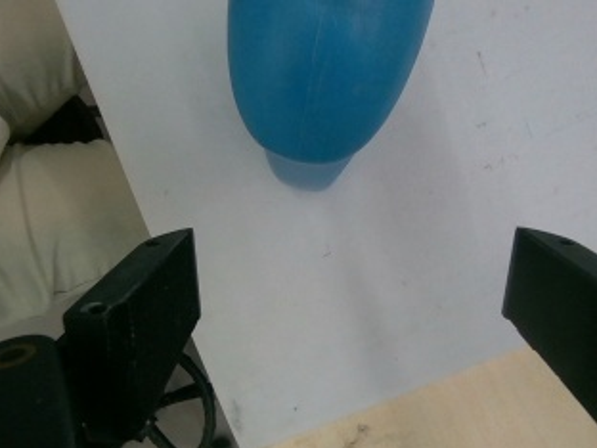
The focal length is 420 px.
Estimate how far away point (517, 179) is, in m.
0.27
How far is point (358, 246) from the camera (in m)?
0.27
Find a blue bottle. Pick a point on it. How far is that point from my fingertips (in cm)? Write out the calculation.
Where the fingertips would meet: pixel (346, 253), depth ≈ 11.2 cm
Blue bottle: pixel (324, 52), depth ≈ 9.7 cm
Ahead = object depth − fingertip depth = 9.7 − 11.2 = -1.5 cm
Right of the fingertips ≈ -0.6 cm
Down from the fingertips ≈ -4.8 cm
Straight-line distance = √(ahead² + right² + down²) = √((-1.5)² + (-0.6)² + (-4.8)²) = 5.1 cm
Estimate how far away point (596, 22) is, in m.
0.26
